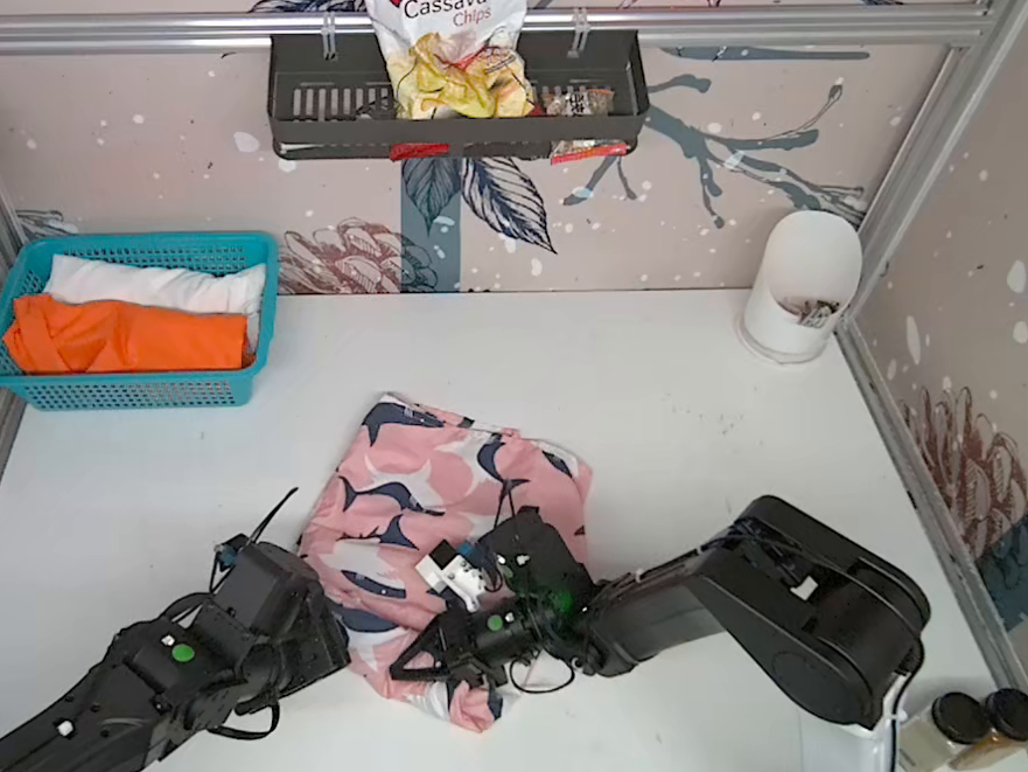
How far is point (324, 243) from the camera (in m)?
1.222
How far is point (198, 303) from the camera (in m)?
1.142
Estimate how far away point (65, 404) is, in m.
1.095
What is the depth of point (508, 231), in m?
1.220
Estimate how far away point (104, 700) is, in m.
0.548
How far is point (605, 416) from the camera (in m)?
1.100
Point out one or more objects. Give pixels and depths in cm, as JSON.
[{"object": "white shorts", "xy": [239, 294], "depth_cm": 113.9}, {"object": "orange cloth", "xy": [43, 333], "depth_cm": 108.1}, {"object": "teal plastic basket", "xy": [154, 320], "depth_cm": 111.8}, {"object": "white mannequin head", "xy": [812, 257], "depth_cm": 112.1}]
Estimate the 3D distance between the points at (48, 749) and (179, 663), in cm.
10.2
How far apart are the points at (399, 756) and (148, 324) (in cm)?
61.3
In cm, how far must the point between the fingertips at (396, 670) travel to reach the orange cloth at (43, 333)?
60.9
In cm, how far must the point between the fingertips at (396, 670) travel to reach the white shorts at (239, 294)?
53.1
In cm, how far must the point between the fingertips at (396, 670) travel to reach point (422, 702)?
5.0
